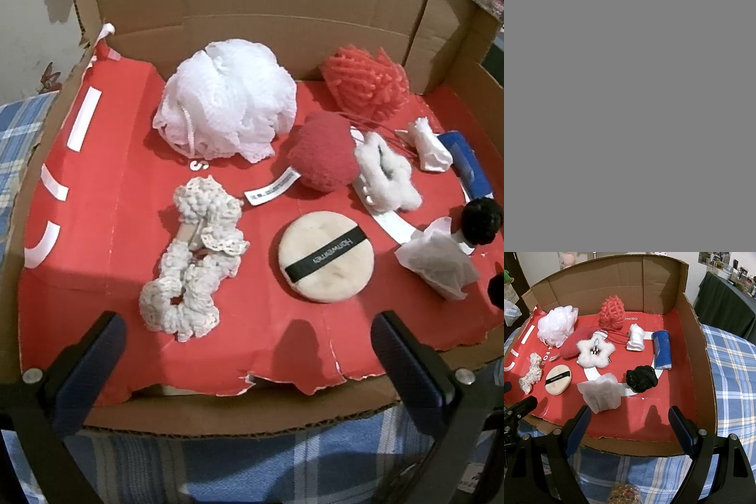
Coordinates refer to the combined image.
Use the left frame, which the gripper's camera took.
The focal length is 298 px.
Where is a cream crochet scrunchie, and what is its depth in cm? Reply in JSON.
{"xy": [194, 265], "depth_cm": 14.4}
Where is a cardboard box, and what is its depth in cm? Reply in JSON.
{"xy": [198, 415], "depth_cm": 10.5}
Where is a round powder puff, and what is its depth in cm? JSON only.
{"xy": [324, 263], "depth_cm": 15.4}
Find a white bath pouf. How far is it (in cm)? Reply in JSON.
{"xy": [226, 113], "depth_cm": 16.3}
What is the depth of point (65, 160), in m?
0.15
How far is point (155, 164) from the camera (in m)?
0.20
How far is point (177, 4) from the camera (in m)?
0.18
